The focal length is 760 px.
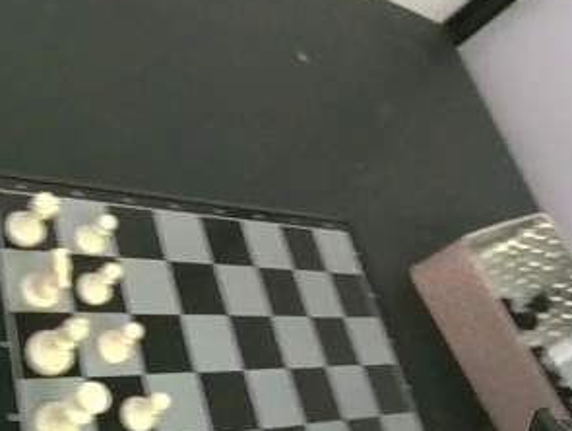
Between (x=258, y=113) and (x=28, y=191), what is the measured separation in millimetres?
233

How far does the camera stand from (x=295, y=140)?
0.577 metres

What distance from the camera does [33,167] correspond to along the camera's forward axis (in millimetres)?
394

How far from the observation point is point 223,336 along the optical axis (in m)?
0.403

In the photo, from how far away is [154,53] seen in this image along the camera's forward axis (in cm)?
51.7

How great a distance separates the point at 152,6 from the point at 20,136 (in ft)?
0.613

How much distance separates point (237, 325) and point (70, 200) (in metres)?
0.112

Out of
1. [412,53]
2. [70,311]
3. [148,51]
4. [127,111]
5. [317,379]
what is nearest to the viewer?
[70,311]

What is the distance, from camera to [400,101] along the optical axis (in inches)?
28.85

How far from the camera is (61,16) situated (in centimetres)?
47.1

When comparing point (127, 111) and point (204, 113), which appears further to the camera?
point (204, 113)

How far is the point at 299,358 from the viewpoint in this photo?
0.433 m

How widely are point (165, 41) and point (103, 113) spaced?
0.344ft

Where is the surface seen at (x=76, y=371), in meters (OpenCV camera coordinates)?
(-0.093, 0.069, 0.331)

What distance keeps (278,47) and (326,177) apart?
0.423 ft

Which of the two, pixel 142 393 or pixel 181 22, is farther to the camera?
pixel 181 22

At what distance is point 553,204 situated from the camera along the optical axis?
86.6 centimetres

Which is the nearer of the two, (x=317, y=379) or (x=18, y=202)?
(x=18, y=202)

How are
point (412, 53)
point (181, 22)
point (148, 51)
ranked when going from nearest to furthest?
point (148, 51), point (181, 22), point (412, 53)

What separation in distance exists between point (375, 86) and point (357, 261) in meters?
0.247

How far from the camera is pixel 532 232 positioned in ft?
2.276

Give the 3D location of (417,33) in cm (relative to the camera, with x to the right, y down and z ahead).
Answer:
(14.4, -20.1, 85.2)

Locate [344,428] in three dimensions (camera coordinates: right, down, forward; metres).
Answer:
(0.031, 0.117, 0.429)
